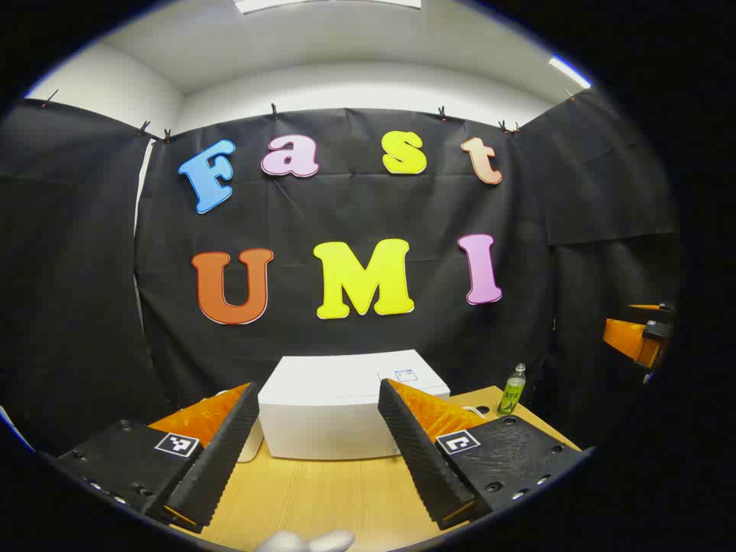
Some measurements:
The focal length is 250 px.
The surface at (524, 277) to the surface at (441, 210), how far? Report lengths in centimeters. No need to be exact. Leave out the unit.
45
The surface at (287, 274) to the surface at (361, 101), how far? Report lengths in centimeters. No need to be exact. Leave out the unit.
95
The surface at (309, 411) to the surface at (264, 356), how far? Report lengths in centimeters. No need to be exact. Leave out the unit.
42
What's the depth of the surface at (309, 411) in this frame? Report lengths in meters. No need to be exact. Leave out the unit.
0.38
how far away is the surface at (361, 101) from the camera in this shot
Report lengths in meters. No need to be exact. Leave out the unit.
0.86
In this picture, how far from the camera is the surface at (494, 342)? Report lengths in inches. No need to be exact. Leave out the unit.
33
